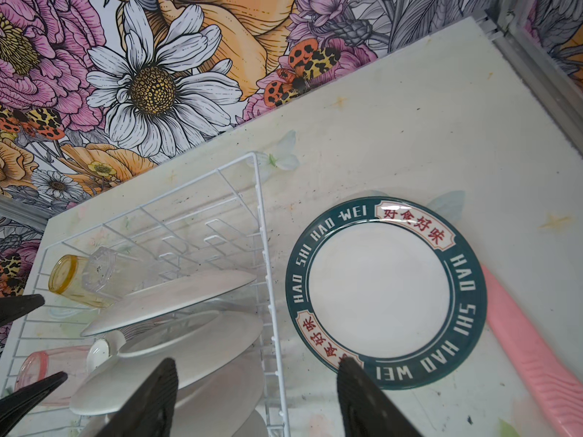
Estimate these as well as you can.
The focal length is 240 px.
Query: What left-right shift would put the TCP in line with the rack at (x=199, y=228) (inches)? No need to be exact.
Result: left 4 in
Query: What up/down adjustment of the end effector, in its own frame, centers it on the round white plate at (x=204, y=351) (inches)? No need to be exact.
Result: down 4 in
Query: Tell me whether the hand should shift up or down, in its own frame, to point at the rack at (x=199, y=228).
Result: down
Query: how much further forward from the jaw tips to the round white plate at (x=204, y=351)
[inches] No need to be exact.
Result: 3 in
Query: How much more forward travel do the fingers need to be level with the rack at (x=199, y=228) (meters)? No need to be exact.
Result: 0.35 m
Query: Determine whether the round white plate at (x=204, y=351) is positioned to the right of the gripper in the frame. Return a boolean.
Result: false
